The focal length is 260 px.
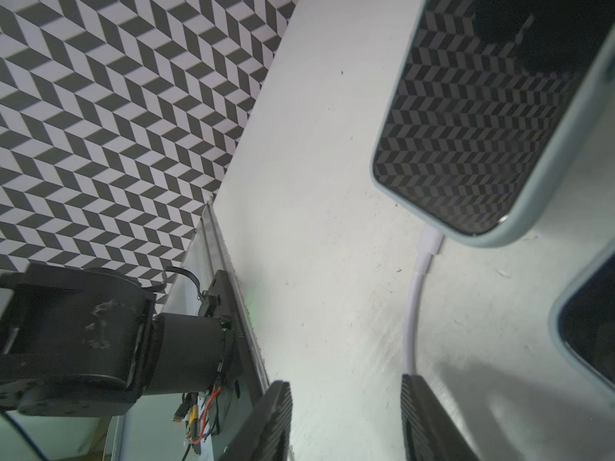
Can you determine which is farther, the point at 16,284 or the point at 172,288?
the point at 172,288

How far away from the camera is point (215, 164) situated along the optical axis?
0.441 meters

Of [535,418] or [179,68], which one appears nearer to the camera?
[535,418]

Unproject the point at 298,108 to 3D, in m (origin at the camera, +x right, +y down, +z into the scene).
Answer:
(-0.009, -0.121, 0.280)

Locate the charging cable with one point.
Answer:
[414,319]

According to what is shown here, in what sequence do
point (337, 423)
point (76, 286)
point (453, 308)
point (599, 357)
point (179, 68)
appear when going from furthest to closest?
1. point (179, 68)
2. point (76, 286)
3. point (337, 423)
4. point (453, 308)
5. point (599, 357)

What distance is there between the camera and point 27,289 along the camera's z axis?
0.155 meters

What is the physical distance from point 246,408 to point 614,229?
126 millimetres

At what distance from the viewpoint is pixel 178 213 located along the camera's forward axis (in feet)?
1.498

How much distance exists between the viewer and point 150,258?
1.567 feet

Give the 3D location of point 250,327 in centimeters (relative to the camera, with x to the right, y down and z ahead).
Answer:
(-4.9, 8.0, 22.7)

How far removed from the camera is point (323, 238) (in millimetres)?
192

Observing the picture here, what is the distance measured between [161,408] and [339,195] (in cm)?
38.1

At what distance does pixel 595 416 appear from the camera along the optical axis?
0.072 meters

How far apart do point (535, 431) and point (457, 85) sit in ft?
0.369

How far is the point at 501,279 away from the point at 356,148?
0.125 meters

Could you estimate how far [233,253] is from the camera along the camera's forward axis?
0.309 m

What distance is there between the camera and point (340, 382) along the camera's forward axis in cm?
14.4
